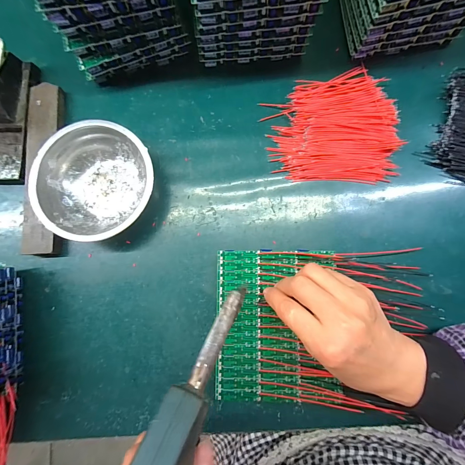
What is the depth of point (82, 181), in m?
0.273
